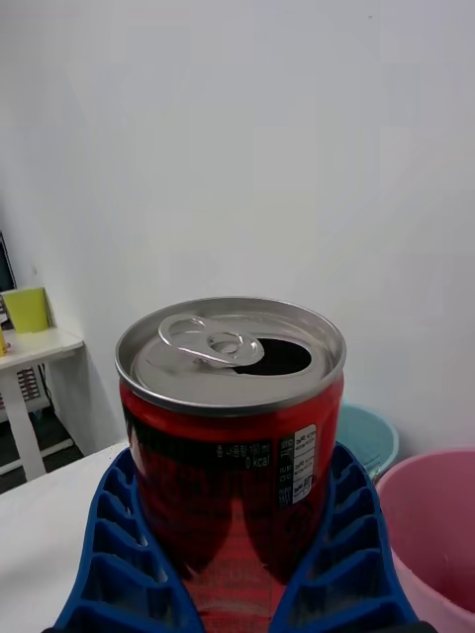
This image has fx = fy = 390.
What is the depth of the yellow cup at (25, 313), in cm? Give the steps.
Real size ~ 21.2 cm
Edges: (23, 290), (28, 333)
Apparent size = sqrt((28 - 23)**2 + (333 - 290)**2) = 43 px
Depth = focal length * real size / apparent size = 390 * 21.2 / 43 = 192.3 cm
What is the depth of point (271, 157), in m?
0.456
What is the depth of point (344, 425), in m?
0.432
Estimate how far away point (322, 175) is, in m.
0.405
